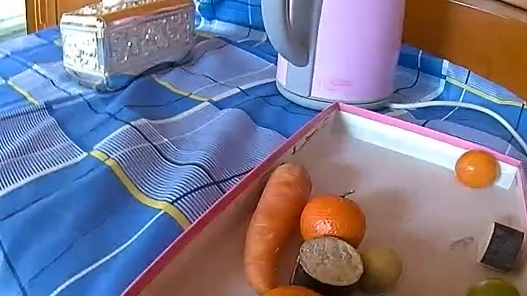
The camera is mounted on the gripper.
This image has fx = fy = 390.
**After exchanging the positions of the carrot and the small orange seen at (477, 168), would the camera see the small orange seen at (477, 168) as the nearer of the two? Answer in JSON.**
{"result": "yes"}

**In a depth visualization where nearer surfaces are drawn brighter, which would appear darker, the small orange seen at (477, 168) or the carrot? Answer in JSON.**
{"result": "the small orange"}

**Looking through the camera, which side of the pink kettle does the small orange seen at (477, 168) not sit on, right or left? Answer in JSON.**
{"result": "left"}

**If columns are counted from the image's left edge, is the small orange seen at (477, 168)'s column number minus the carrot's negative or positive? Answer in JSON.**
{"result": "positive"}

